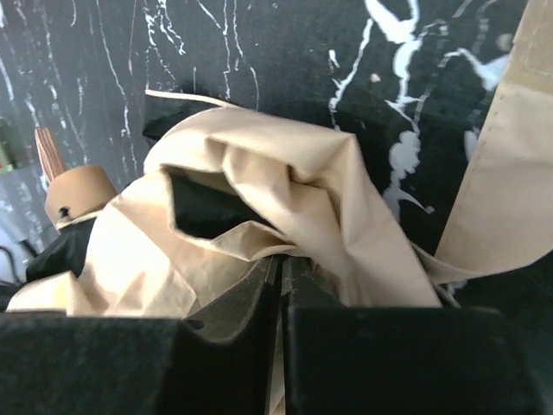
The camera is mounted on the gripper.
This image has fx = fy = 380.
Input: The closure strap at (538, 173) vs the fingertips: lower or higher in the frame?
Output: higher
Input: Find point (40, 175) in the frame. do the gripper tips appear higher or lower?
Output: lower
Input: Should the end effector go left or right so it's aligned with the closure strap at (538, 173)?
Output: right
